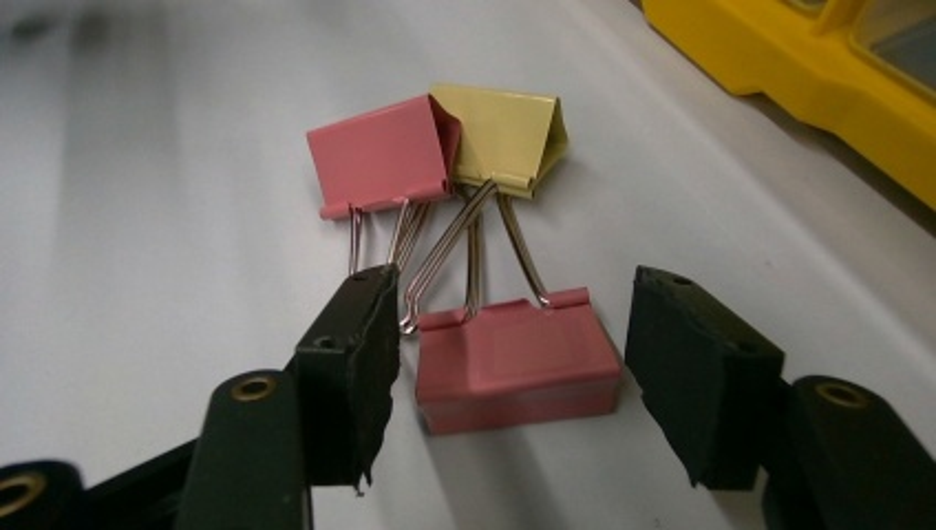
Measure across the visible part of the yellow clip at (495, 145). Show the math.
Actual span ≈ 2.5 cm
Endpoints: (491, 178), (502, 90)
Apparent span = √((502 − 491)² + (178 − 90)²) = 89 px
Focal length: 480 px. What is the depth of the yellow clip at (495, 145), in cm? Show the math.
Distance from the camera = focal length × actual span / apparent span = 480 × 2.5 / 89 = 13.5 cm
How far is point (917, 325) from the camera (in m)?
0.114
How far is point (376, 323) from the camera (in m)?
0.079
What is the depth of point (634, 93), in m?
0.165
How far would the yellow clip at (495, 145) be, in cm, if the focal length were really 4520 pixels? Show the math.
Distance from the camera = focal length × actual span / apparent span = 4520 × 2.5 / 89 = 127.0 cm
